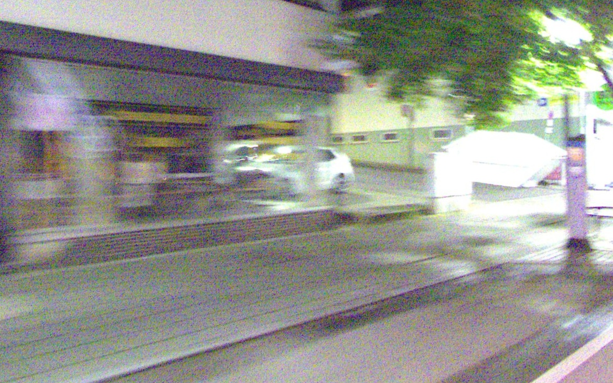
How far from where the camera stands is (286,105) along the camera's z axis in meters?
9.82

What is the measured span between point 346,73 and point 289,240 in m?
3.70

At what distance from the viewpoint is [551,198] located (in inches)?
688

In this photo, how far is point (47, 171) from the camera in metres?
6.59

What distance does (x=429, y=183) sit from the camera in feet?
43.9

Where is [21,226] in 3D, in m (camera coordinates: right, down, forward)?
(-3.56, 0.44, 6.12)

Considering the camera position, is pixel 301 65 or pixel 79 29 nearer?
pixel 79 29

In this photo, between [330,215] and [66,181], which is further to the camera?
[66,181]

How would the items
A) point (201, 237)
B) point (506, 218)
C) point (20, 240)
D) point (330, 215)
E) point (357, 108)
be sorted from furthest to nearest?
point (357, 108) → point (506, 218) → point (330, 215) → point (201, 237) → point (20, 240)

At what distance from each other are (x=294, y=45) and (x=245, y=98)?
5.44ft

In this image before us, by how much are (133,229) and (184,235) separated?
91 centimetres

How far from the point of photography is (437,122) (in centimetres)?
2766

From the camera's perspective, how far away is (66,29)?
6.54m

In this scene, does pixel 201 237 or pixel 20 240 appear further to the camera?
pixel 201 237

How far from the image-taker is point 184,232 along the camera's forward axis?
805cm

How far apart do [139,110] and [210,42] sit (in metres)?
1.80

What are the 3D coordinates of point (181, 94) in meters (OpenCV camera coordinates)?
(-1.97, -1.48, 8.01)

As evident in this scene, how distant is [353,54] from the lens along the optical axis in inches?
397

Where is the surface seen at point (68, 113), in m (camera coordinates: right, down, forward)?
(-3.24, -1.01, 6.70)

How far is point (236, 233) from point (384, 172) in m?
14.8

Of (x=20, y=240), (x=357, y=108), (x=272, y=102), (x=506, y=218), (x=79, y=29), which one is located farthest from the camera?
(x=357, y=108)

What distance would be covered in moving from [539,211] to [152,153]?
9874 mm

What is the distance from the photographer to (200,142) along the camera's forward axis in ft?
43.8
